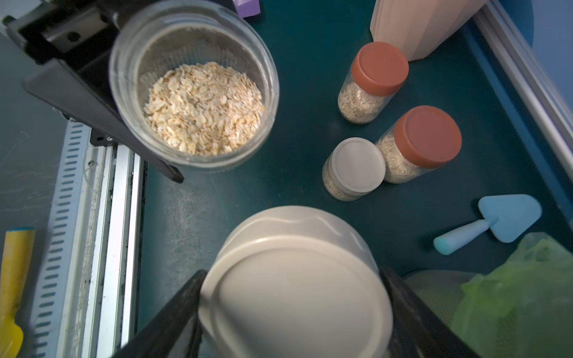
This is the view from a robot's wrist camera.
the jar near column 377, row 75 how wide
7.6 centimetres.
